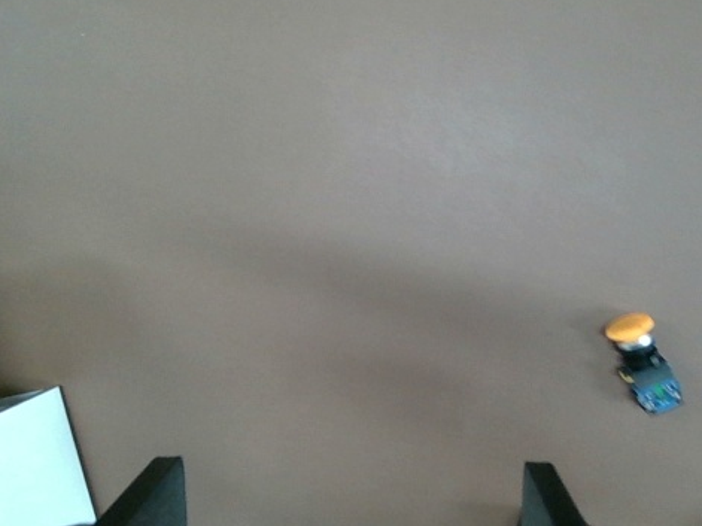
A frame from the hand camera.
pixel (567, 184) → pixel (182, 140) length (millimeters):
341
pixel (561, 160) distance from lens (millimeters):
478
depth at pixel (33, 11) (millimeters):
541
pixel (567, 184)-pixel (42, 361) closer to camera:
pixel (567, 184)
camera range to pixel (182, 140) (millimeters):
531
